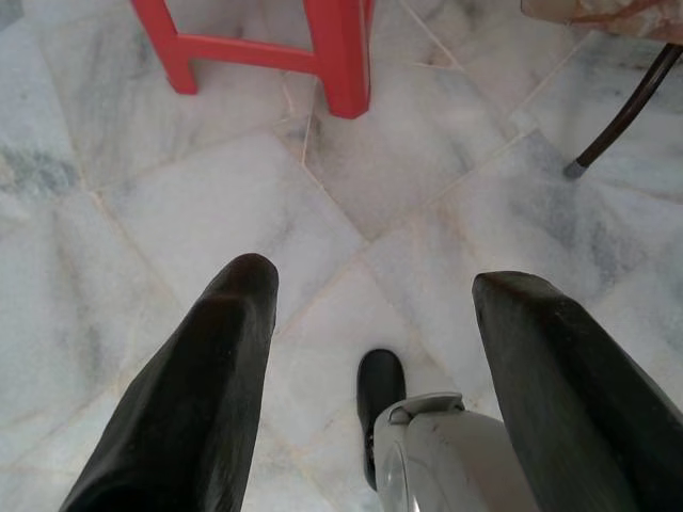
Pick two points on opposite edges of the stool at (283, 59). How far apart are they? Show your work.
Actual size ~ 30.9 cm
Edge pixels: (160, 59), (368, 59)
Apparent size = 368 - 160 = 208 px
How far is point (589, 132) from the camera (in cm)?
69.1
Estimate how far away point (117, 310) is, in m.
0.666
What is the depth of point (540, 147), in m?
0.689
